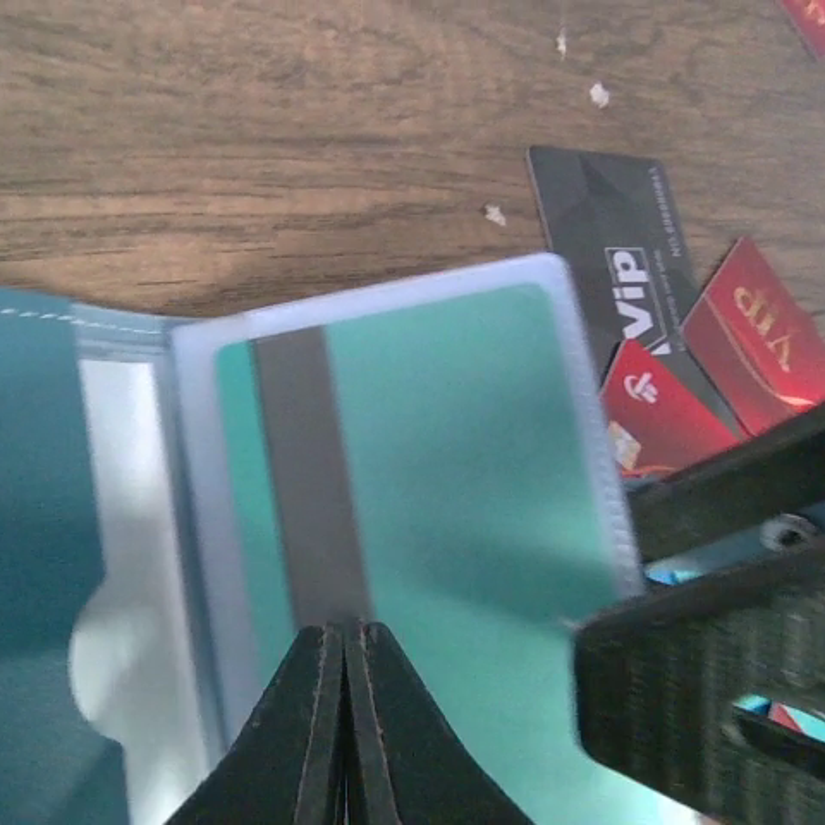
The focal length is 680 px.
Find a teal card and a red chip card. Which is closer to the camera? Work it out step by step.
Teal card: at (464, 507), depth ≈ 9.7 cm
Red chip card: at (763, 351), depth ≈ 19.8 cm
Comparison: 9.7 < 19.8
Answer: teal card
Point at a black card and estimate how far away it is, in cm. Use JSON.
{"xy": [605, 205], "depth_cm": 18.0}
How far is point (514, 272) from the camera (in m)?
0.102
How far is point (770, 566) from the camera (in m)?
0.066
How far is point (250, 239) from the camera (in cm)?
13.0
